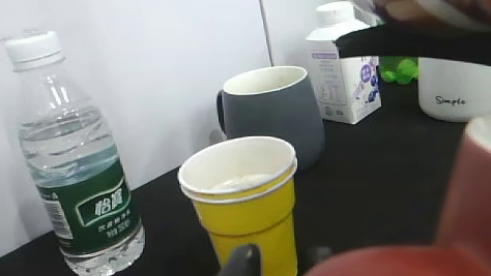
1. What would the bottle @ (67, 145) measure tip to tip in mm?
That's around 171 mm.
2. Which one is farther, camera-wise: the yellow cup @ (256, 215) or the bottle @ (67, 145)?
The bottle, I'd say.
